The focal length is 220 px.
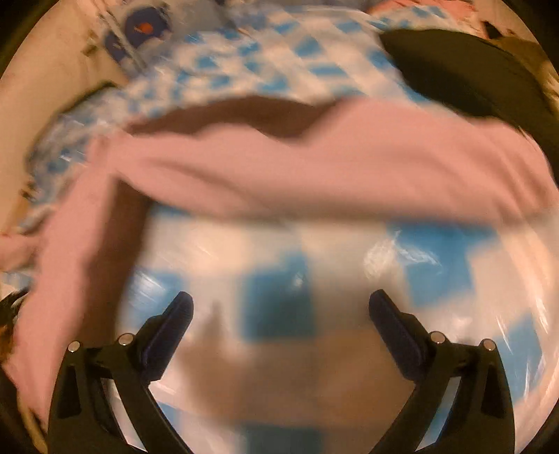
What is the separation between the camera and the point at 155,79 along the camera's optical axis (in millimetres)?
419

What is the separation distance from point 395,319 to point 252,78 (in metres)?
0.40

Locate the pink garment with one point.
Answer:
(314, 167)

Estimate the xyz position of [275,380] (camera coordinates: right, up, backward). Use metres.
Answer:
(-0.003, -0.092, -0.112)

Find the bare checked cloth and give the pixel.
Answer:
(436, 262)

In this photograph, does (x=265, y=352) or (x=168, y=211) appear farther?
(x=168, y=211)

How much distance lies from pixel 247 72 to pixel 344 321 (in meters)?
0.42

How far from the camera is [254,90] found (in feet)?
0.91

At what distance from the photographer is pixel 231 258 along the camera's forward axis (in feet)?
0.52

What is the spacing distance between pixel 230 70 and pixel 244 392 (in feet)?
1.68

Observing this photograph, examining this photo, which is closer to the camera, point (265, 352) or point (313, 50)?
point (265, 352)

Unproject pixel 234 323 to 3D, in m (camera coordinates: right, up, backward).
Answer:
(-0.031, -0.062, -0.136)

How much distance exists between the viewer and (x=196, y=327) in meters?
0.14

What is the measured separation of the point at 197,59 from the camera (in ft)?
1.20

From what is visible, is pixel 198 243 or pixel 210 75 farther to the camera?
pixel 210 75

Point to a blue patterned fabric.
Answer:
[139, 27]

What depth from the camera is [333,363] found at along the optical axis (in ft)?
0.36

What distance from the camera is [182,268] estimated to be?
0.17 metres

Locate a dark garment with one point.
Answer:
(471, 77)

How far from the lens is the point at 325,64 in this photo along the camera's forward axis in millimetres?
246
